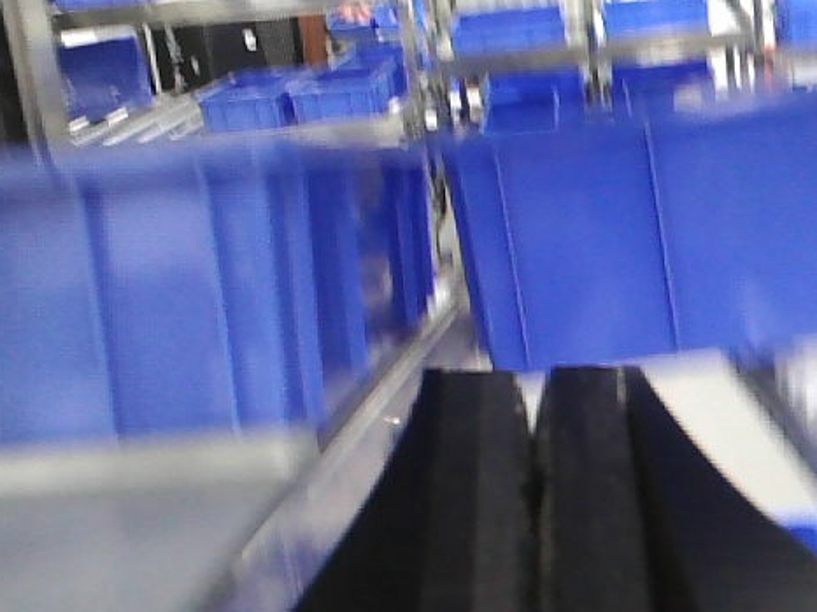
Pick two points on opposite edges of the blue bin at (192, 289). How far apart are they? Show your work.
Actual span ≈ 14.7 cm
Opposite edges: (183, 145), (201, 430)
Span in the image = sqrt((201 - 183)^2 + (430 - 145)^2) = 286 px
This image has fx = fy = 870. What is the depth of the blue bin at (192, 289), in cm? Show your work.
Distance from the camera = focal length * actual span / span in the image = 870 * 14.7 / 286 = 44.7 cm
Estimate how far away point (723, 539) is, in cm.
7.7
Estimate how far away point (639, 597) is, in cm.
7.4
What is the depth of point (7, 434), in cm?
45.5
